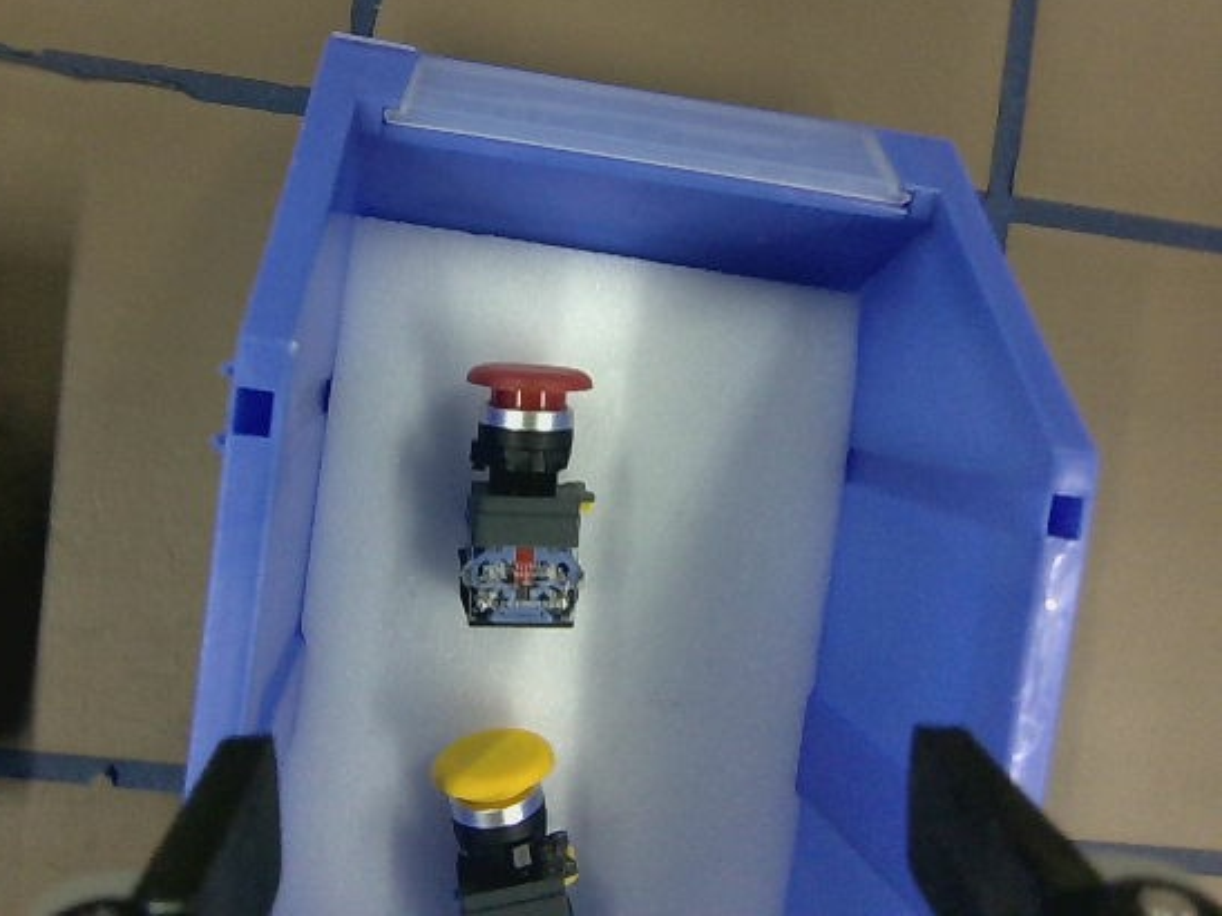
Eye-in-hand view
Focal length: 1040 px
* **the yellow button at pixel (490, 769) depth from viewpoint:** 312mm
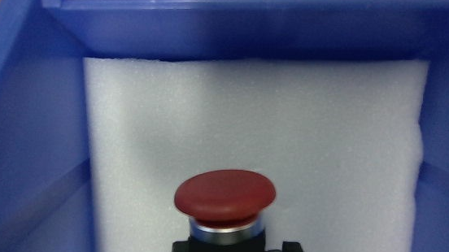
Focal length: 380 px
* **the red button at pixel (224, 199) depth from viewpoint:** 143mm
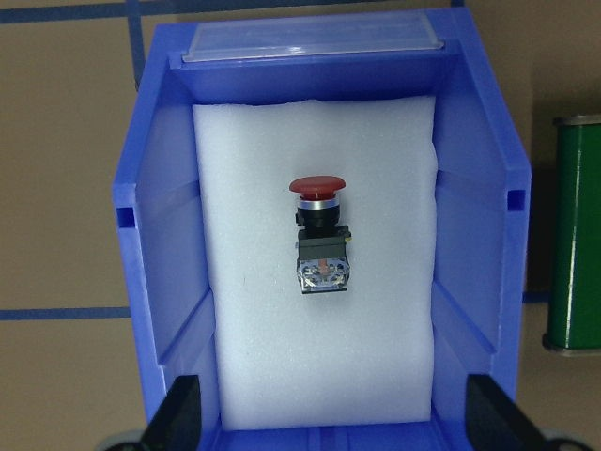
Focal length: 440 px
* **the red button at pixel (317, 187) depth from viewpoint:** 283mm
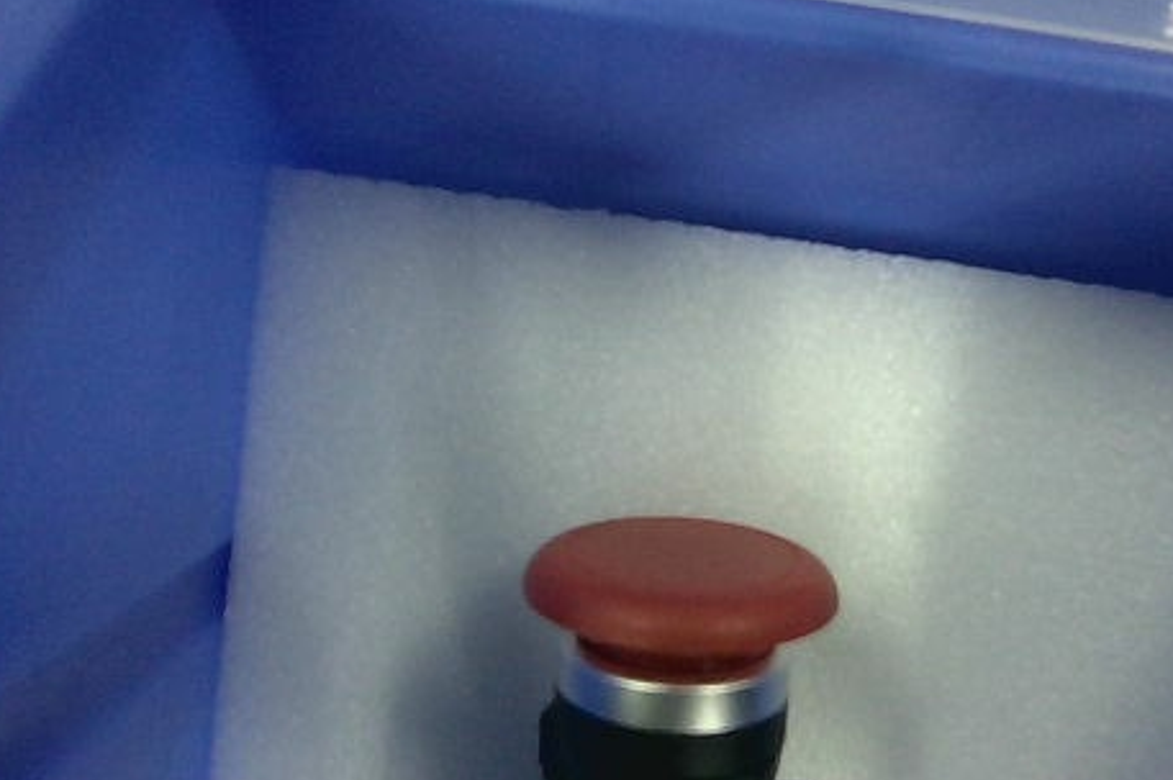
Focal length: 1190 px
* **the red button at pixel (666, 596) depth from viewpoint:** 137mm
